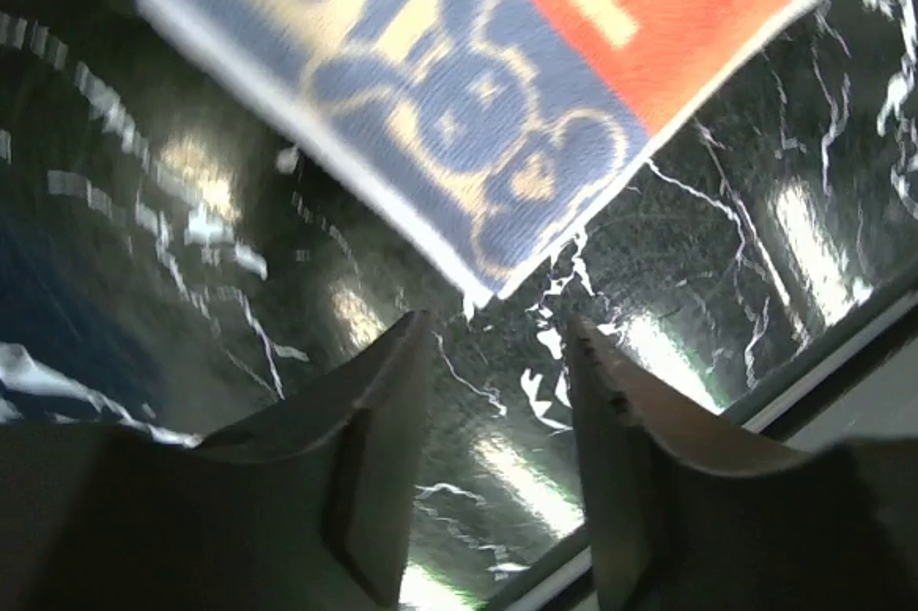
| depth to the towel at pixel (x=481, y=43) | 15.8 cm. |
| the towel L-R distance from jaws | Left 0.5 cm. |
